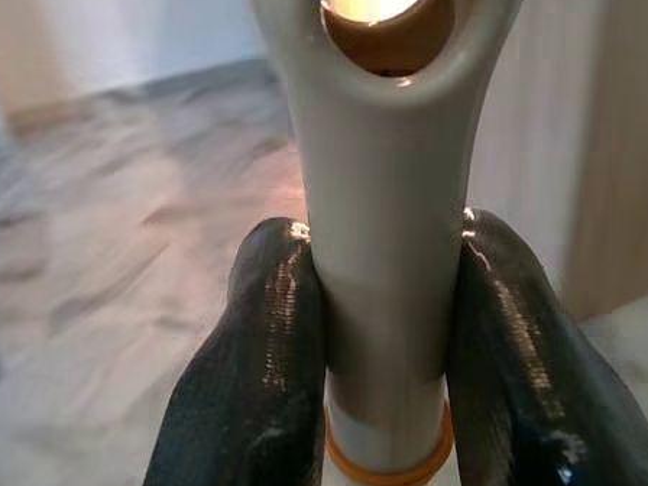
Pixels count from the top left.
the short broom handle @ (391, 135) distance from lens = 0.063 meters
pixel (308, 242) observed depth = 0.083 meters
pixel (420, 101) z-depth = 0.061 meters
